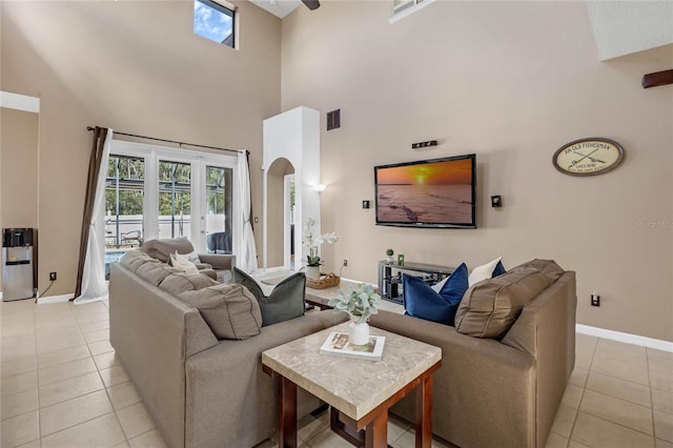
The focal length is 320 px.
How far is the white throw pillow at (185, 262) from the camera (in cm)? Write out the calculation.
Endpoints: (169, 258), (198, 270)
Actual size ≈ 35.6 cm
Size in the image = √((198 - 169)² + (270 - 258)²) = 31 px
Depth = focal length · actual size / size in the image = 320 · 35.6 / 31 = 367.5 cm
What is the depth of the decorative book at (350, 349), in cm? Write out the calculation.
Endpoints: (322, 344), (384, 349)
Actual size ≈ 29.9 cm
Size in the image = √((384 - 322)² + (349 - 344)²) = 62 px
Depth = focal length · actual size / size in the image = 320 · 29.9 / 62 = 154.3 cm
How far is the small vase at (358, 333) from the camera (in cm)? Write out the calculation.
Endpoints: (359, 322), (359, 345)
Actual size ≈ 11.5 cm
Size in the image = 345 - 322 = 23 px
Depth = focal length · actual size / size in the image = 320 · 11.5 / 23 = 160.0 cm
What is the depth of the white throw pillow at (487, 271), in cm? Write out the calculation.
Endpoints: (469, 286), (501, 257)
Actual size ≈ 36.5 cm
Size in the image = √((501 - 469)² + (286 - 257)²) = 43 px
Depth = focal length · actual size / size in the image = 320 · 36.5 / 43 = 271.6 cm
